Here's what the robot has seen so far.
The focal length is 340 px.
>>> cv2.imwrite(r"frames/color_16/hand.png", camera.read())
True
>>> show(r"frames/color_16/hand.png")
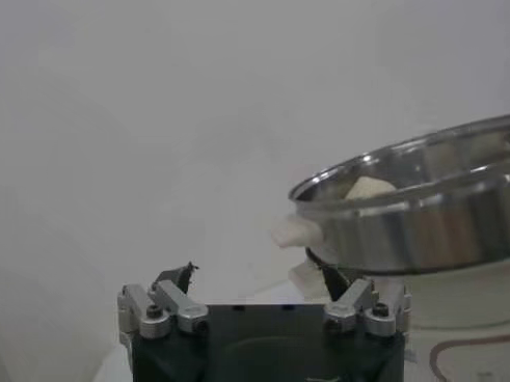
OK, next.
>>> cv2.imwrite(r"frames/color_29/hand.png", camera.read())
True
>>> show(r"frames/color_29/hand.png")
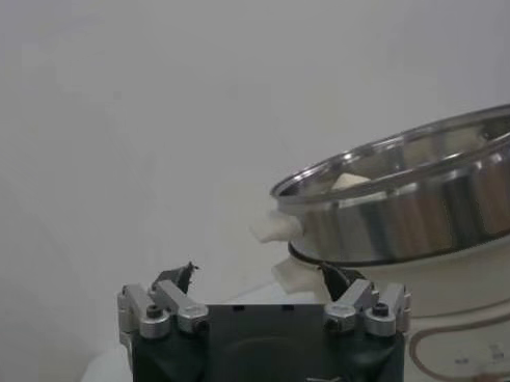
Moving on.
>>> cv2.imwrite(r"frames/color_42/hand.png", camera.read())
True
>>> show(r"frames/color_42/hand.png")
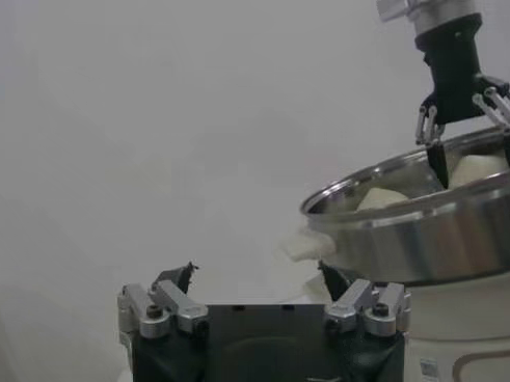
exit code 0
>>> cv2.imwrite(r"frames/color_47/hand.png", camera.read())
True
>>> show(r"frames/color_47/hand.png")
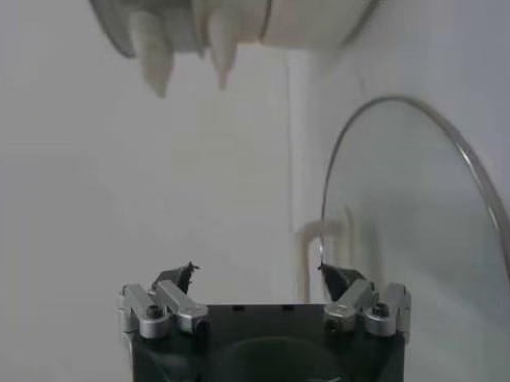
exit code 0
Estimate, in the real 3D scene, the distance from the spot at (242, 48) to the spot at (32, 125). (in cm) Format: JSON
{"answer_cm": 36.1}
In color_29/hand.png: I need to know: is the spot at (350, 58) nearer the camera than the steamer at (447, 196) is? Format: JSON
{"answer": false}
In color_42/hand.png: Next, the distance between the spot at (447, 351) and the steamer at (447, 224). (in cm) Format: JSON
{"answer_cm": 10.4}
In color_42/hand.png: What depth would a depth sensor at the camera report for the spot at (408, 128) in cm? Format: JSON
{"answer_cm": 68.9}
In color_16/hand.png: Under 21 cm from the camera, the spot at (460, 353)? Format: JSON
{"answer": false}
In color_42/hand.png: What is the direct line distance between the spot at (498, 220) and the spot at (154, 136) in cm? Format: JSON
{"answer_cm": 52.3}
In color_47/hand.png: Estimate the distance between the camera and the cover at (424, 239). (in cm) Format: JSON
{"answer_cm": 22.9}
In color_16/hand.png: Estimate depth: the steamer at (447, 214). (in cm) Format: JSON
{"answer_cm": 26.1}
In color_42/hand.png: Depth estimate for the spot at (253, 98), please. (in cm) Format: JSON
{"answer_cm": 63.4}
